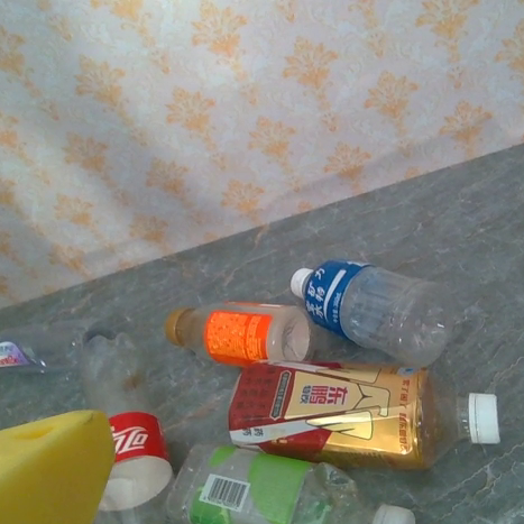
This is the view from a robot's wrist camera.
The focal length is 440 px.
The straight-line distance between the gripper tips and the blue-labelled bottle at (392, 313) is 22.6 centimeters.
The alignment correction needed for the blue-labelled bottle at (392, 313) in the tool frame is 4.6 centimeters to the right and 9.6 centimeters down.
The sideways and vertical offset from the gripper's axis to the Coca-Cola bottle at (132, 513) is 13.9 centimeters to the left and 22.2 centimeters down.
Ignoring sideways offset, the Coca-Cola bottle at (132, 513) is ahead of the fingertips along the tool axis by 13.3 centimeters.
